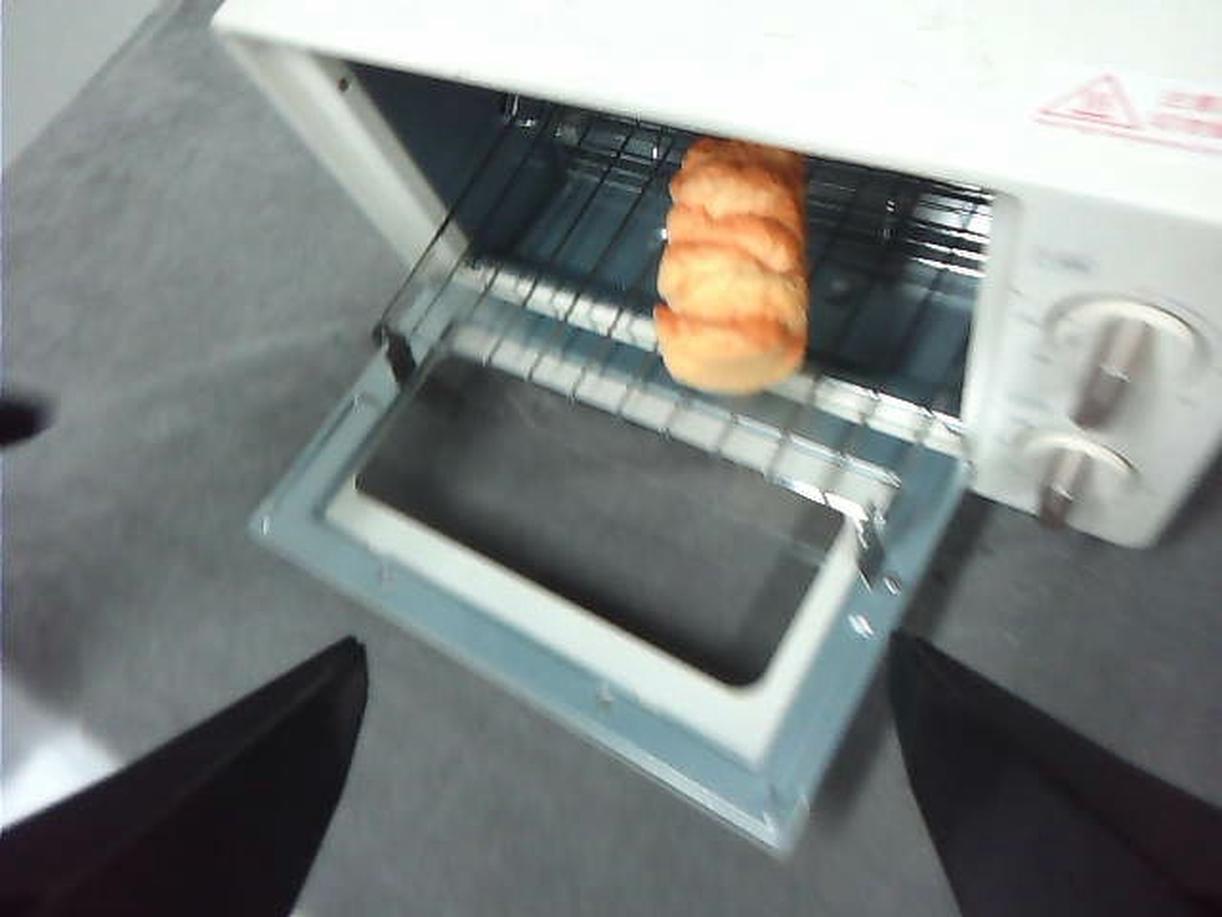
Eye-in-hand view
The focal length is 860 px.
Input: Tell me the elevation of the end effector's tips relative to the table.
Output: About 25.2cm
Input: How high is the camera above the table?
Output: About 37.1cm
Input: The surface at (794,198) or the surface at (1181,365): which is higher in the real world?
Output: The surface at (1181,365)
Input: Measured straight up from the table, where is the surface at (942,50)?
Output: About 20.8cm
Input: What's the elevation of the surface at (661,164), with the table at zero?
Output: About 2.8cm
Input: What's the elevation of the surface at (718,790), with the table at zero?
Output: About 3.6cm
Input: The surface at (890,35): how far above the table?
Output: About 20.8cm
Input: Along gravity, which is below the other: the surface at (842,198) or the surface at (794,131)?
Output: The surface at (842,198)
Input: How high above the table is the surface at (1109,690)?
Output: About 0.0cm
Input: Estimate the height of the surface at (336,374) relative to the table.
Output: About 0.0cm
